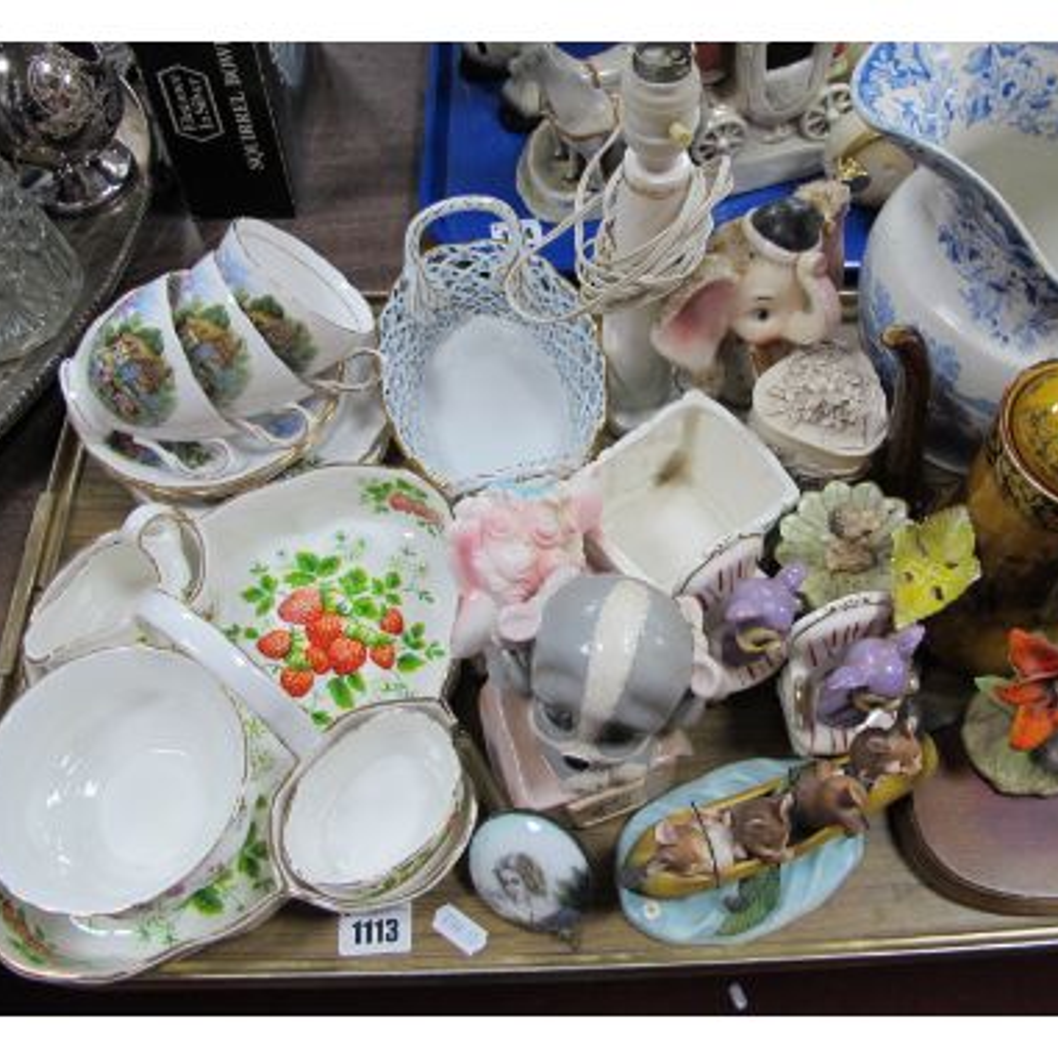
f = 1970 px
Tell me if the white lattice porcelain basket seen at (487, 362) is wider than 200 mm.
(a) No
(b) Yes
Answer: a
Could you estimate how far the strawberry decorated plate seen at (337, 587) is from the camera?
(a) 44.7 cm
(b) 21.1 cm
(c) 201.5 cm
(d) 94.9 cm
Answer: d
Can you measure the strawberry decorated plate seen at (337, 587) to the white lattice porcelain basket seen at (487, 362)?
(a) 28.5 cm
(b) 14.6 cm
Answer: b
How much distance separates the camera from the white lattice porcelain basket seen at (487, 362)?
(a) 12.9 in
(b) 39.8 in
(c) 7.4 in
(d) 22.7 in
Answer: b
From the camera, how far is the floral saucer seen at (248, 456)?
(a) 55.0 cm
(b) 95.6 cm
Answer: b
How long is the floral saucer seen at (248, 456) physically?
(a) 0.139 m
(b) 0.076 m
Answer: a
